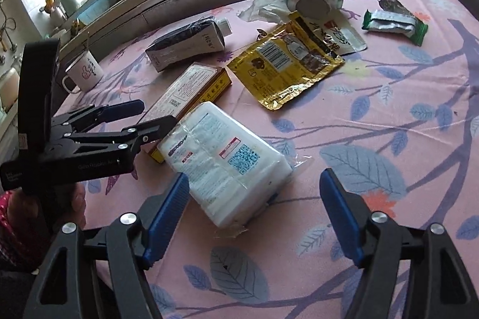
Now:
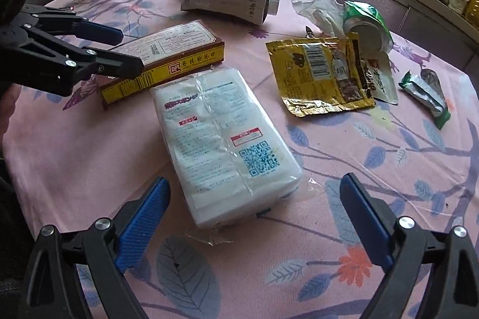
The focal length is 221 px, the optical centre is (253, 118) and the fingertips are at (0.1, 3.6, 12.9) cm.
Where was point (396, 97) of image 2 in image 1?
[363, 42]
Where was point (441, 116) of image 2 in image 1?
[416, 33]
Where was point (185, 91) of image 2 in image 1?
[178, 137]
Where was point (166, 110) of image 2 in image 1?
[170, 157]
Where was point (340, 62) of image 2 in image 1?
[295, 44]
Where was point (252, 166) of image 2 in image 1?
[240, 167]
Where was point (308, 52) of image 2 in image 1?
[263, 53]
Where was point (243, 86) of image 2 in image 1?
[216, 111]
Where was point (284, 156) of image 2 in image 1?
[262, 149]
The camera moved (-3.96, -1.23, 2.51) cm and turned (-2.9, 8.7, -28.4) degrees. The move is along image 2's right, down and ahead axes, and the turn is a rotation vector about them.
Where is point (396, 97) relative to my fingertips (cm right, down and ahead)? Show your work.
In image 1: (363, 42)
Lens distortion: too large to triangulate
Estimated depth: about 21.5 cm
Right of the camera: about 16.5 cm
Down from the camera: about -2.5 cm
Offset = (right, down, depth) - fingertips = (16.5, -2.5, 21.5) - (0.1, 3.6, 12.9) = (16.4, -6.1, 8.6) cm
If I closed now, would that point be between the fingertips? no
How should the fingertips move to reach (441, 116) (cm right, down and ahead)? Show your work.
In image 1: (416, 33)
Lens distortion: too large to triangulate
Estimated depth: about 19.7 cm
Right of the camera: about 23.0 cm
Down from the camera: about -0.3 cm
Offset = (right, down, depth) - fingertips = (23.0, -0.3, 19.7) - (0.1, 3.6, 12.9) = (22.9, -3.9, 6.8) cm
If I closed now, would that point be between the fingertips? no
